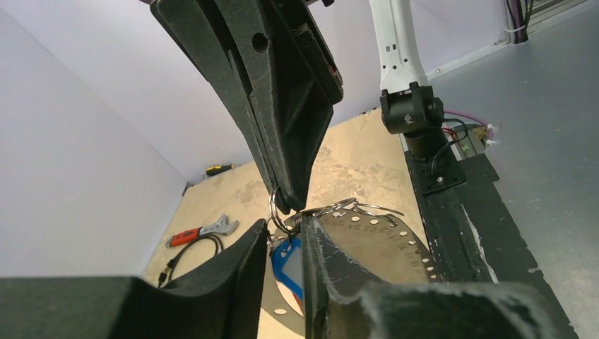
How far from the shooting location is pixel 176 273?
0.709 metres

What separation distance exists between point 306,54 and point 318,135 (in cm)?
4.6

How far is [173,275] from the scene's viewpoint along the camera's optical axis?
0.715 metres

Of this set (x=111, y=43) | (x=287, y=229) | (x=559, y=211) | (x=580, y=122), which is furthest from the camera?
(x=111, y=43)

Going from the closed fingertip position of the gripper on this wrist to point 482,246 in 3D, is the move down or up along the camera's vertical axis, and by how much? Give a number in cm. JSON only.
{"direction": "down", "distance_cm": 7.3}

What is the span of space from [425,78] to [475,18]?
0.326 m

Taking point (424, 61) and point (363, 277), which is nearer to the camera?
point (363, 277)

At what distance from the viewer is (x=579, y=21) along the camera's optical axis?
23.69 inches

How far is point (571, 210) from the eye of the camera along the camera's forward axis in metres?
0.367

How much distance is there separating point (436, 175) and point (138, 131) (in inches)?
34.97

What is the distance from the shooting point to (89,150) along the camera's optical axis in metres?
0.805

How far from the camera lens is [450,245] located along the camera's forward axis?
41.9 cm

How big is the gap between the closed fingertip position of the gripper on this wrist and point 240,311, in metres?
0.067

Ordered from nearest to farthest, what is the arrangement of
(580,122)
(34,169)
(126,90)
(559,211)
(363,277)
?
(363,277)
(559,211)
(580,122)
(34,169)
(126,90)

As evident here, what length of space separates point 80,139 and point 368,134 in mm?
748

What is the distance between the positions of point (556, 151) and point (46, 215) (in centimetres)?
97.8

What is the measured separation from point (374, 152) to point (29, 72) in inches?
33.66

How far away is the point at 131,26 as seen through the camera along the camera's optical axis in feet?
2.421

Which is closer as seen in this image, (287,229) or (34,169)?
(287,229)

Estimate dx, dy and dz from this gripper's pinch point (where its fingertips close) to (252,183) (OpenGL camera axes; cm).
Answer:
(-13.3, -0.6, -67.8)

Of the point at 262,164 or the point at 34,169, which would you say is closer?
the point at 262,164

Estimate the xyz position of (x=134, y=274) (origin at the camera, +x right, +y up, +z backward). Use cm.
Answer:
(-45.3, -27.3, -80.3)

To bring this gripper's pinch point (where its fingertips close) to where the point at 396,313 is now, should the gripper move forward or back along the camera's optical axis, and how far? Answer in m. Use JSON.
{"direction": "back", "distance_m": 0.116}

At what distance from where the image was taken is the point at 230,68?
148 millimetres

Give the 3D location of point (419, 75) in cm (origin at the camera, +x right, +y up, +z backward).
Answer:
(17.4, 14.5, -45.6)

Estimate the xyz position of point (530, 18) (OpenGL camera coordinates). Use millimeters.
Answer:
(508, 346, -673)

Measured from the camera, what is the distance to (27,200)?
2.130ft
